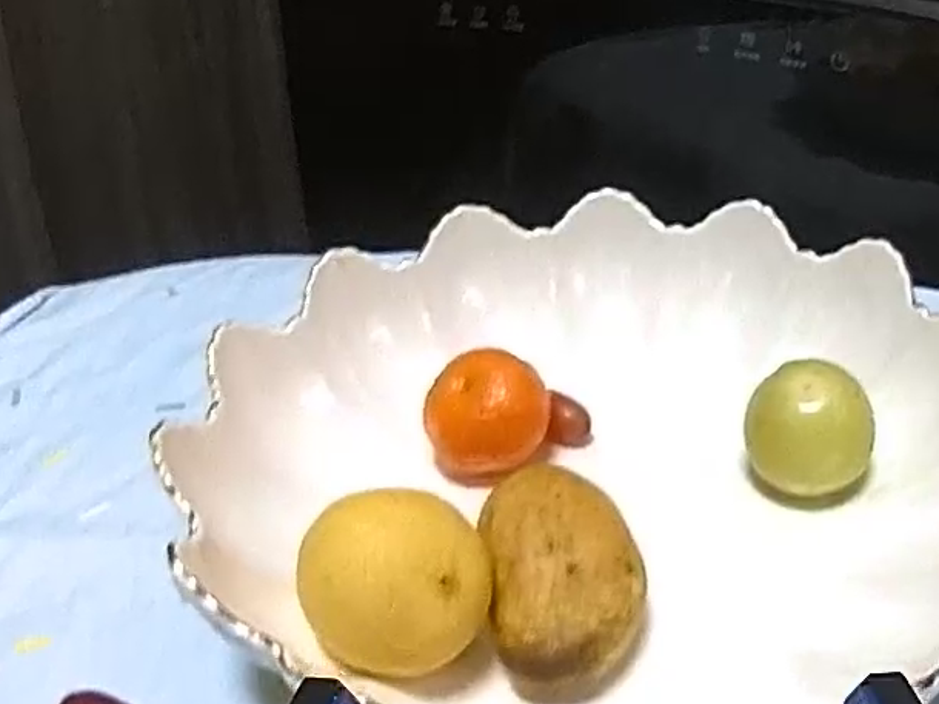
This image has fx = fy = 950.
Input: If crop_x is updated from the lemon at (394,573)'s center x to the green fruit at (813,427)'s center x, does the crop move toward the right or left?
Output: right
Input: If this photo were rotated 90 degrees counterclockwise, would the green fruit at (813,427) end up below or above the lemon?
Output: above
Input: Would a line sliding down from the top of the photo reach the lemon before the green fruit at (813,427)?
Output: no
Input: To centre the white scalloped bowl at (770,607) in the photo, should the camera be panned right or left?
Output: right
